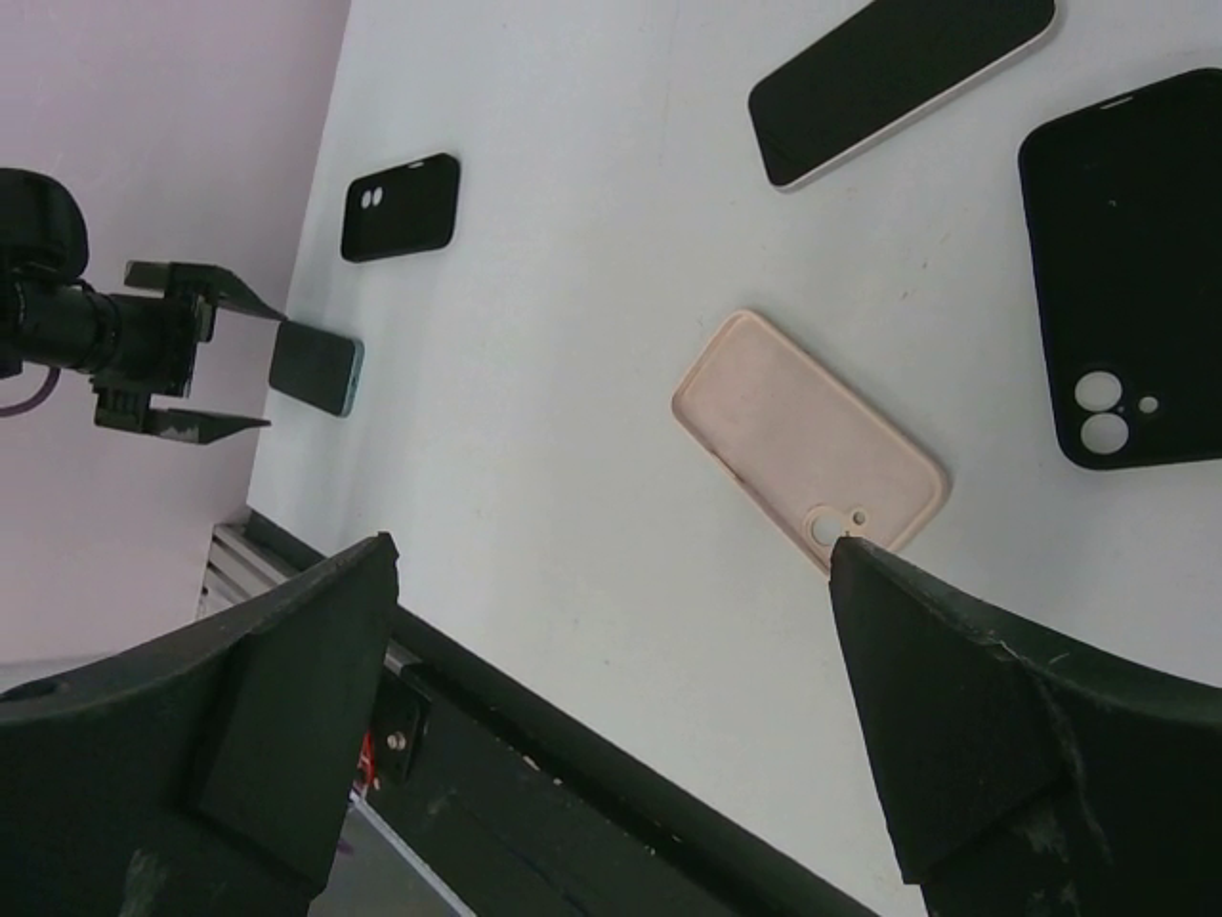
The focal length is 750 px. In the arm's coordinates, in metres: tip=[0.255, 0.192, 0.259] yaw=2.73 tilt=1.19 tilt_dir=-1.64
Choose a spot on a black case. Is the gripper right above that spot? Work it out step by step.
Black case: at (1121, 176)
Going straight down, the gripper lands at: (965, 574)
Error right in the image ≈ 0.077 m
Error up in the image ≈ 0.158 m
Image right, in the arm's axes = (cos(yaw), sin(yaw)) = (cos(2.73), sin(2.73)) = (-0.916, 0.400)
Image up, in the arm's axes = (-sin(yaw), cos(yaw)) = (-0.400, -0.916)
Move = error right × image right + error up × image up = 0.077 × (-0.916, 0.400) + 0.158 × (-0.400, -0.916) = (-0.134, -0.114) m
Goal = tip + move = (0.255, 0.192) + (-0.134, -0.114) = (0.121, 0.078) m
Distance to move = √((-0.134)² + (-0.114)²) = 0.176 m
Lined up (within 0.02 m)? 0.176 ≥ 0.02, so no
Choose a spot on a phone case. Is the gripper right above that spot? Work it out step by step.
Phone case: at (812, 453)
Going straight down, the gripper lands at: (965, 574)
Error right in the image ≈ -0.068 m
Error up in the image ≈ 0.062 m
Image right, in the arm's axes = (cos(yaw), sin(yaw)) = (cos(2.73), sin(2.73)) = (-0.916, 0.400)
Image up, in the arm's axes = (-sin(yaw), cos(yaw)) = (-0.400, -0.916)
Move = error right × image right + error up × image up = -0.068 × (-0.916, 0.400) + 0.062 × (-0.400, -0.916) = (0.037, -0.084) m
Goal = tip + move = (0.255, 0.192) + (0.037, -0.084) = (0.292, 0.108) m
Distance to move = √(0.037² + (-0.084)²) = 0.092 m
Lined up (within 0.02 m)? 0.092 ≥ 0.02, so no
